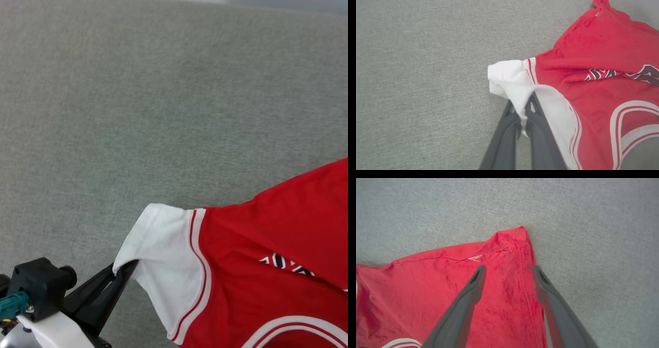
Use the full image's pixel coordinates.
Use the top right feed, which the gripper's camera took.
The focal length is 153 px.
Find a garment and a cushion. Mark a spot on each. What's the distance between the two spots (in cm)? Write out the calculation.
Garment: pixel (611, 55), depth ≈ 26.0 cm
Cushion: pixel (408, 68), depth ≈ 20.6 cm
Gap in the image plane ≈ 30.7 cm
Depth gap = 26.0 − 20.6 = 5.4 cm
Total distance = √(gap in the image plane² + depth gap²) = √(30.7² + 5.4²) = 31.2 cm
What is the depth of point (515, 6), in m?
0.306
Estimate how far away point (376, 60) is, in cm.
20.2
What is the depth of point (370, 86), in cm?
18.6
